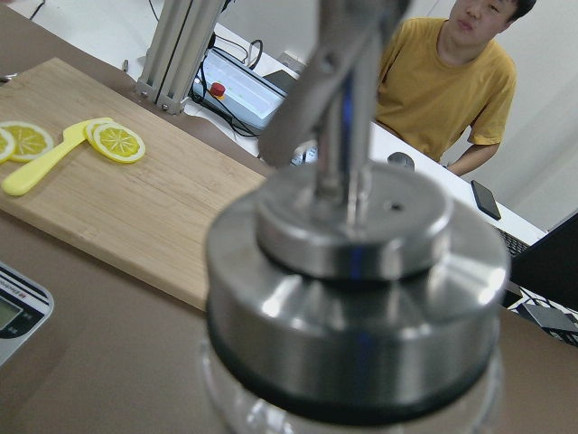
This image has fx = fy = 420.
Q1. Estimate the camera's range to the spot at (105, 283). Answer in mm. Roughly is fine.
A1. Measured from the camera, the spot at (105, 283) is 382 millimeters away.

Q2. Depth to the spot at (181, 391), please. Answer in mm. Roughly is fine.
A2. Looking through the camera, the spot at (181, 391) is about 351 millimeters away.

Q3. I'd like to know the distance between the spot at (55, 207) and the spot at (284, 155). Answer in mm. Roughly is fine.
A3. From the spot at (55, 207) to the spot at (284, 155) it is 330 millimeters.

Q4. Depth of the spot at (238, 319) from the viewer (mm)? Roughly is fine.
A4. The spot at (238, 319) lies at roughly 149 millimeters from the camera.

